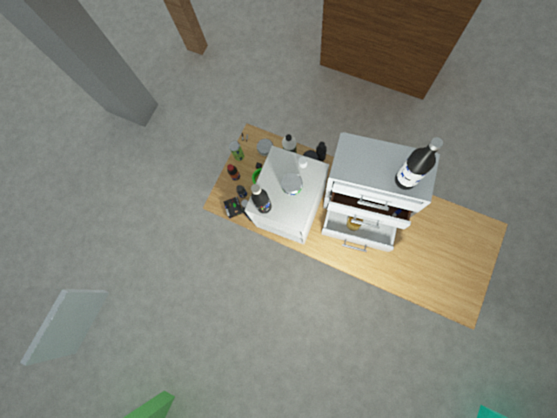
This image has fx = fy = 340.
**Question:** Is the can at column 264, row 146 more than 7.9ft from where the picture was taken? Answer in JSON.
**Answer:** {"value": false}

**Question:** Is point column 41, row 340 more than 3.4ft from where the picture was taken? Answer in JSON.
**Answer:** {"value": true}

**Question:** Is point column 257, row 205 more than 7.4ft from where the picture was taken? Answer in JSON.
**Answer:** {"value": false}

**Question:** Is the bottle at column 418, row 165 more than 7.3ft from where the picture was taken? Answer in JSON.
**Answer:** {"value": false}

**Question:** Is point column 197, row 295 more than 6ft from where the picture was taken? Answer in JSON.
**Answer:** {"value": true}

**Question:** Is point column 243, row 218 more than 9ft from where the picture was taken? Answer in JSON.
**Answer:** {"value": false}

